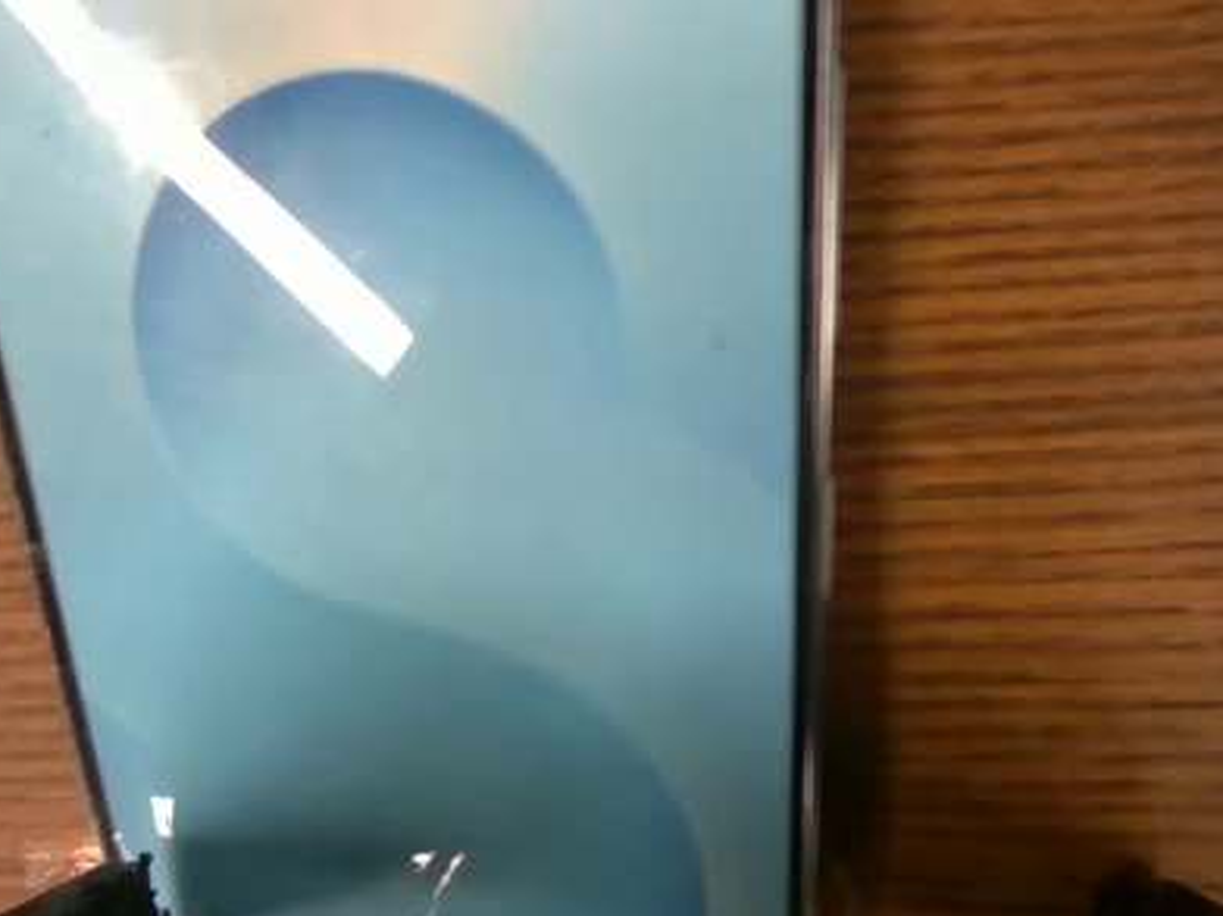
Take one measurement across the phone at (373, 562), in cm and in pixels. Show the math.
Real size ≈ 7.2 cm
Endpoints: (39, 562), (824, 562)
Size in pixels = 824 − 39 = 785 px
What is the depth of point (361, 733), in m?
0.093
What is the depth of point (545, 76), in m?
0.075
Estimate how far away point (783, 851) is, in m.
0.094
